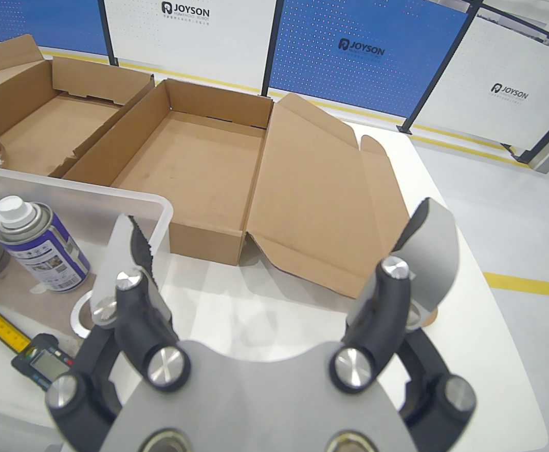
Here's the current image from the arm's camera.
Query: please estimate depth for the point at (83, 32)
Result: About 1.91 metres.
Query: please estimate depth for the bin seen at (90, 192)
Result: About 0.21 metres.
Query: please estimate depth for the point at (379, 146)
Result: About 0.52 metres.
